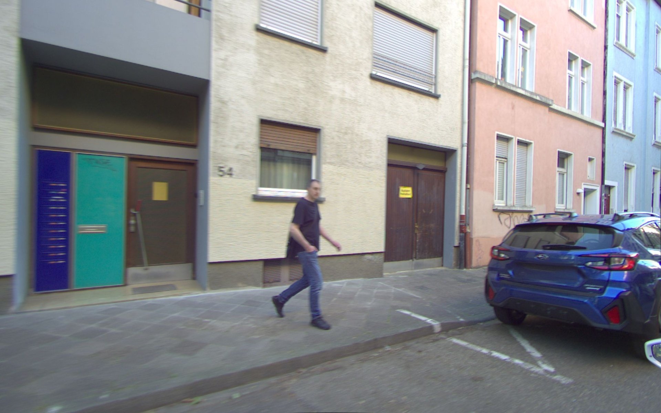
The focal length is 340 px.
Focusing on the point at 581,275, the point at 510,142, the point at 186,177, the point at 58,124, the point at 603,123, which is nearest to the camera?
the point at 581,275

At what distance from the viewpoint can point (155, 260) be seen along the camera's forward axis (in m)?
5.79

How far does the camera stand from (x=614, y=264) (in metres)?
3.54

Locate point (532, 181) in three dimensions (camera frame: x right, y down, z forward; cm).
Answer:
(620, -83, 1053)

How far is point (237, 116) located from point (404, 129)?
149 inches

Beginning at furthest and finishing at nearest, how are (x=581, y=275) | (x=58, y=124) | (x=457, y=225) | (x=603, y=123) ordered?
(x=603, y=123) → (x=457, y=225) → (x=58, y=124) → (x=581, y=275)

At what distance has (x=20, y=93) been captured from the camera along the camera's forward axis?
14.3 feet

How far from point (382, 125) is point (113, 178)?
5112 mm

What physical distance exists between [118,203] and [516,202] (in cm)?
979

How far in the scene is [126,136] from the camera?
5460 mm

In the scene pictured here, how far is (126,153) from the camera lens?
5.52 meters

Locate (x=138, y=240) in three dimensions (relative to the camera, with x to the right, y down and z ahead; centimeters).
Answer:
(-324, 51, 565)

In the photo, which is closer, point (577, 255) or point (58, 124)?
point (577, 255)

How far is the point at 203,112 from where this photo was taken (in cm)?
564

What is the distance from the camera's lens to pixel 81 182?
17.0 ft

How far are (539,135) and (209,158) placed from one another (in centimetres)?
1008

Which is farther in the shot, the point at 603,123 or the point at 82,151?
the point at 603,123

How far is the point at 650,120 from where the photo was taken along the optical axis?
16.3 metres

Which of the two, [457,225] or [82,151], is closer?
[82,151]

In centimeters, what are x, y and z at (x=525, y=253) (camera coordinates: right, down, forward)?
(236, 52, 415)

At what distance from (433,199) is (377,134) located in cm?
260

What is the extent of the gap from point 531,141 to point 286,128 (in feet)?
26.7

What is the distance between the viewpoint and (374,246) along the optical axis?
723cm
